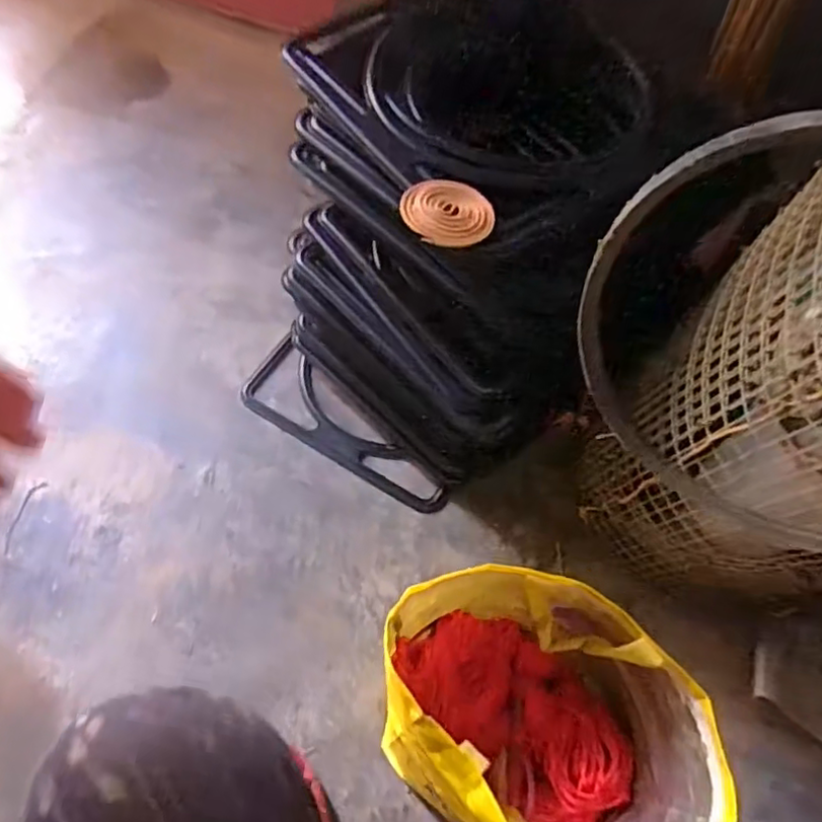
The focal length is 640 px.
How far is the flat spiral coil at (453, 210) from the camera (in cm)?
53.6
